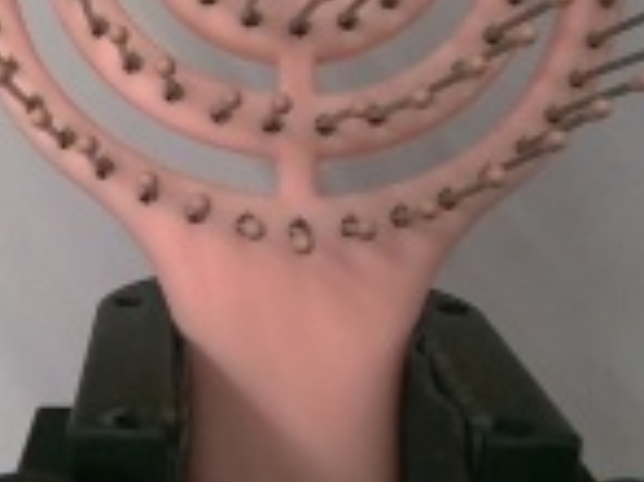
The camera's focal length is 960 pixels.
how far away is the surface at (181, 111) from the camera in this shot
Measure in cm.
It's roughly 7.7 centimeters from the lens.
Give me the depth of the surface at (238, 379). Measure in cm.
It's about 8.0 centimeters away.
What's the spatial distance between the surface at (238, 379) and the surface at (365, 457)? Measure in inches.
It's about 0.5 inches.
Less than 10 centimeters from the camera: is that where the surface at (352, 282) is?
yes
